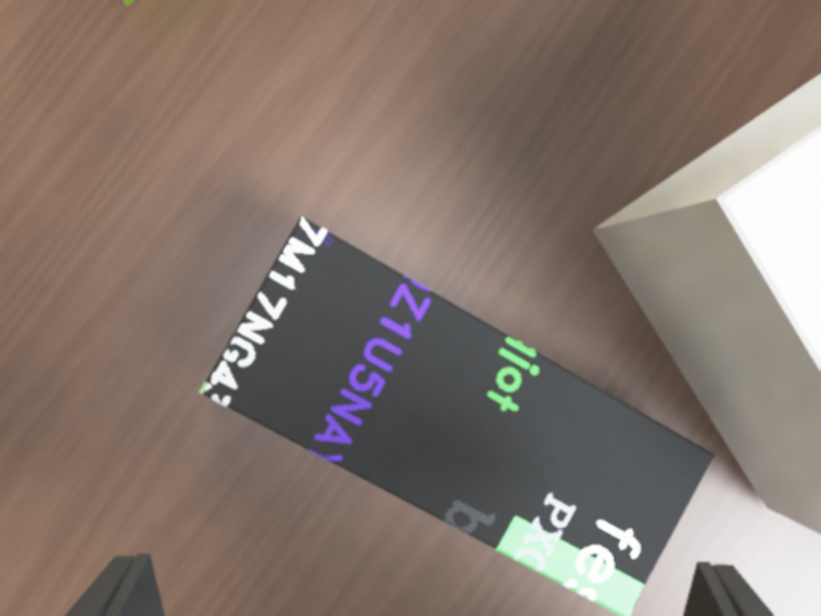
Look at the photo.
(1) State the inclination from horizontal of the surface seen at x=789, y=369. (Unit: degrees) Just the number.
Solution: 90
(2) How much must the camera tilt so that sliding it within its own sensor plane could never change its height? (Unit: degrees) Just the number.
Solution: 7
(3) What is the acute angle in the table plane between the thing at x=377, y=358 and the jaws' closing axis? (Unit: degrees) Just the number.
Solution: 29
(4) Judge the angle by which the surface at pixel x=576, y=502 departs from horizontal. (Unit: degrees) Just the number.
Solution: 0
